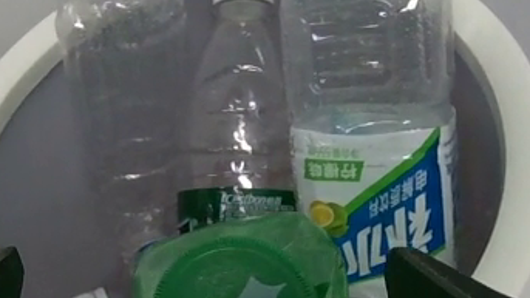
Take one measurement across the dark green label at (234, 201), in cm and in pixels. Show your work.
True size: about 5.5 cm
Edges: (178, 213), (290, 190)
Size in the image = sqrt((290 - 178)^2 + (213 - 190)^2) = 114 px
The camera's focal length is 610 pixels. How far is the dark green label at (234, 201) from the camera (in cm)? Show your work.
Distance from the camera = focal length * true size / size in the image = 610 * 5.5 / 114 = 29.4 cm
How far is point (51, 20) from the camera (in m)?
0.318
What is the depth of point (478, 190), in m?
0.243
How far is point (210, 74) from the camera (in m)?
0.297
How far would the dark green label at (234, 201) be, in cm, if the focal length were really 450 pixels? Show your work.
Distance from the camera = focal length * true size / size in the image = 450 * 5.5 / 114 = 21.7 cm
